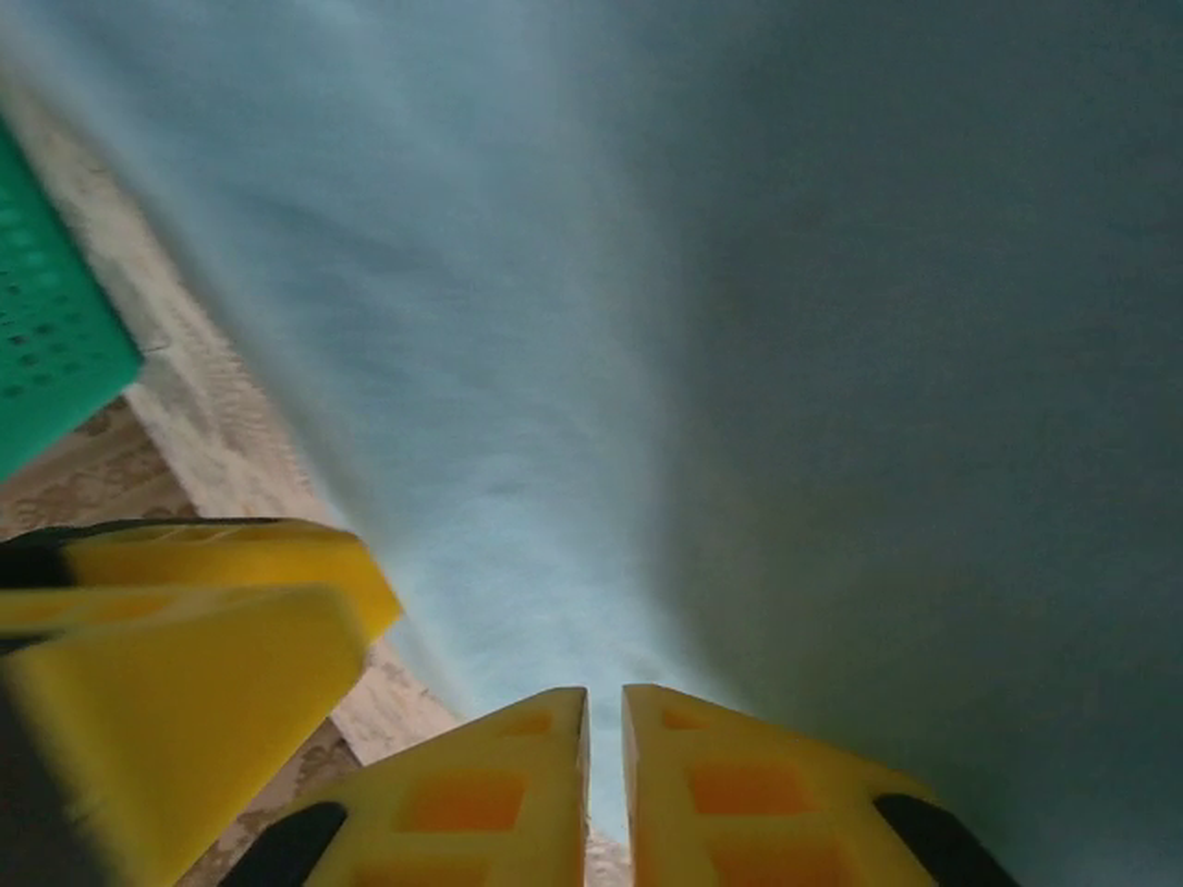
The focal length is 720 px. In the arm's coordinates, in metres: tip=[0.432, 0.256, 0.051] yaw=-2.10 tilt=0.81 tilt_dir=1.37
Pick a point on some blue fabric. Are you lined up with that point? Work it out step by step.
Blue fabric: at (721, 346)
Going straight down, the gripper lands at: (763, 565)
Error right in the image ≈ -0.010 m
Error up in the image ≈ 0.036 m
Image right, in the arm's axes = (cos(yaw), sin(yaw)) = (cos(-2.10), sin(-2.10)) = (-0.505, -0.863)
Image up, in the arm's axes = (-sin(yaw), cos(yaw)) = (0.863, -0.505)
Move = error right · image right + error up · image up = -0.010 · (-0.505, -0.863) + 0.036 · (0.863, -0.505) = (0.036, -0.010) m
New position = tip + move = (0.432, 0.256) + (0.036, -0.010) = (0.468, 0.246) m
Length of the move = √(0.036² + (-0.010)²) = 0.037 m
Lined up (within 0.02 m)? 0.037 ≥ 0.02, so no
